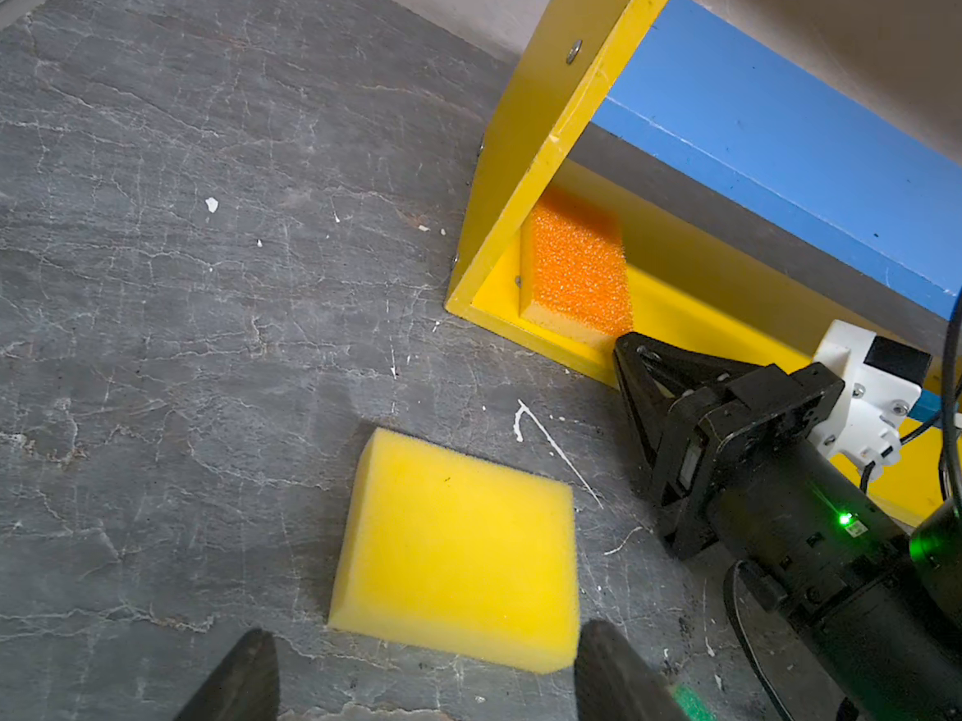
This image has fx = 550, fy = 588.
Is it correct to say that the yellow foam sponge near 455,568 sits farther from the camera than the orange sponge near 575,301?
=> no
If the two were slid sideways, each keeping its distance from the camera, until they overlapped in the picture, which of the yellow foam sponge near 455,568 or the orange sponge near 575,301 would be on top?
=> the yellow foam sponge
